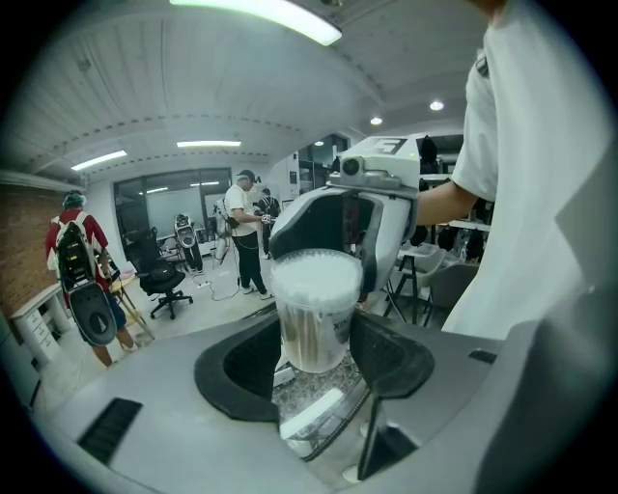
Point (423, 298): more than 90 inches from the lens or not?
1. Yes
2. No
2

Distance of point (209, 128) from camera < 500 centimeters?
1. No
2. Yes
2

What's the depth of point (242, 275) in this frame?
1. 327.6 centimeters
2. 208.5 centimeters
2

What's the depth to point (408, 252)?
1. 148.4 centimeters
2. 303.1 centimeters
1

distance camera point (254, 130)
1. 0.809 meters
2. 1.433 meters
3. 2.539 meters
3

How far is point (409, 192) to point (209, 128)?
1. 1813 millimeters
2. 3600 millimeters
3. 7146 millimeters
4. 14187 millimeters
2

